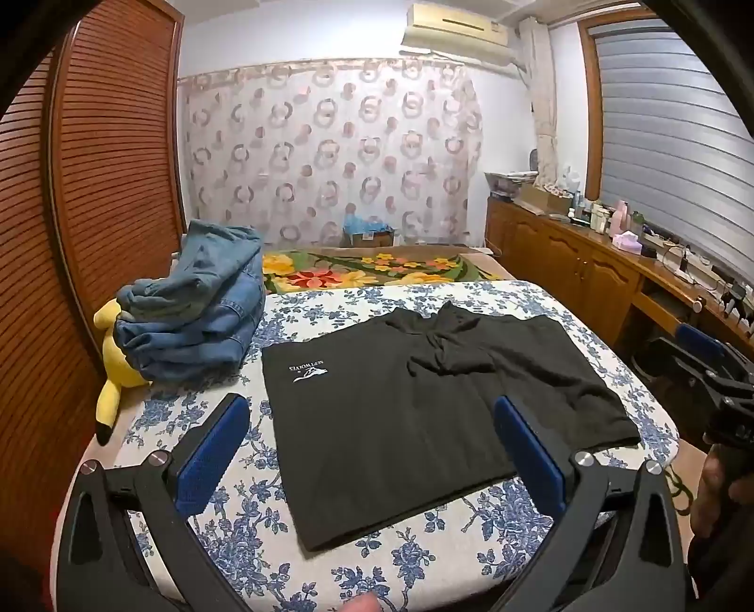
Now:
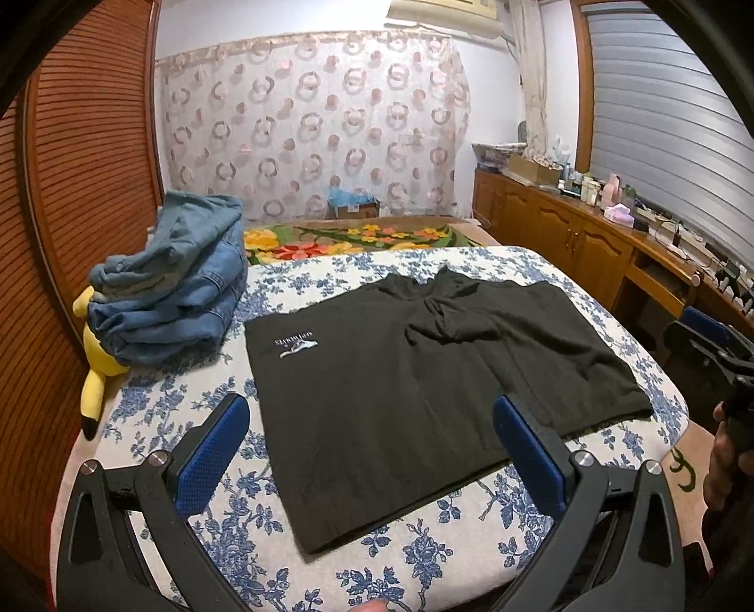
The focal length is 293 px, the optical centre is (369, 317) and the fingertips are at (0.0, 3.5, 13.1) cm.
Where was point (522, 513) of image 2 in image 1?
[501, 528]
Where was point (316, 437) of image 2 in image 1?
[322, 452]
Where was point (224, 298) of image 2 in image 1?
[243, 325]
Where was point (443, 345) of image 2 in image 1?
[440, 376]
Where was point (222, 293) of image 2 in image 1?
[242, 321]
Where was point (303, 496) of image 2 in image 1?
[308, 502]
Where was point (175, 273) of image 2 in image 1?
[200, 302]
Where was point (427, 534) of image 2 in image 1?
[413, 540]
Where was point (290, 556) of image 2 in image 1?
[292, 553]
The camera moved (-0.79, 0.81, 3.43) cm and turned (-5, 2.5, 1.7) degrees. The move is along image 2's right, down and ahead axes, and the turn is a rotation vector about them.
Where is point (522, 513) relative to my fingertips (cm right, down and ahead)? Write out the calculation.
Same point in image 1: (501, 528)
Lens distortion: too large to triangulate
Depth by eye ≈ 15.5 cm
Right of the camera ≈ 11.1 cm
Down from the camera ≈ 14.3 cm
Offset = (right, down, depth) − fingertips = (11.1, 14.3, 15.5) − (0.0, 3.5, 13.1) = (11.1, 10.8, 2.4) cm
Between the fingers? no
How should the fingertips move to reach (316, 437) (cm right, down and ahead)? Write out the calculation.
Same point in image 1: (322, 452)
Lens distortion: too large to triangulate
Depth by eye ≈ 21.4 cm
Right of the camera ≈ -4.1 cm
Down from the camera ≈ 9.4 cm
Offset = (right, down, depth) − fingertips = (-4.1, 9.4, 21.4) − (0.0, 3.5, 13.1) = (-4.1, 5.9, 8.3) cm
Between the fingers? no
